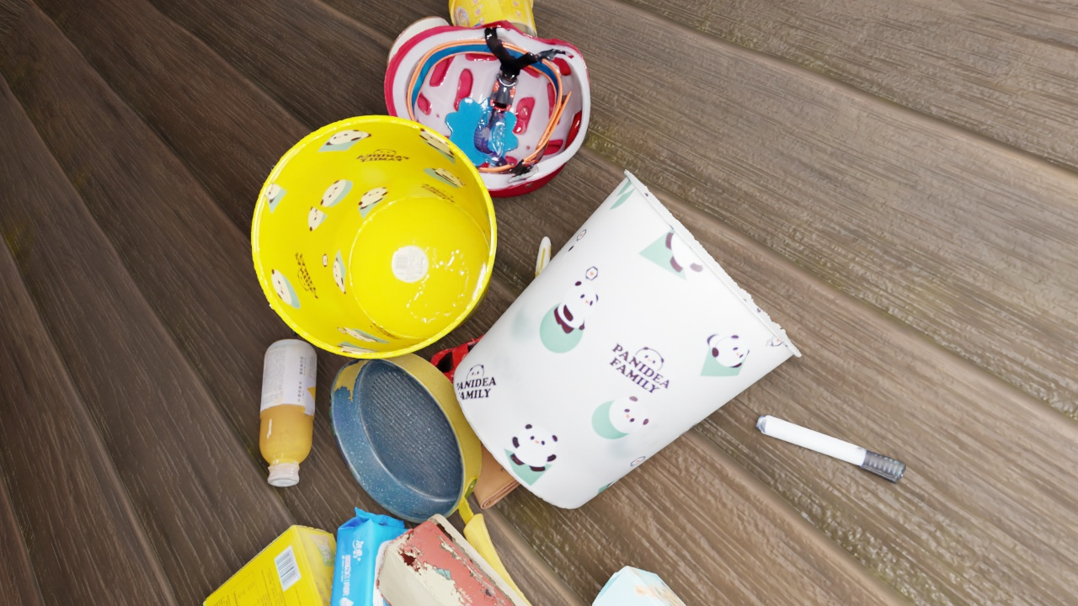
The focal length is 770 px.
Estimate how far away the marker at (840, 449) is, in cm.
69.4
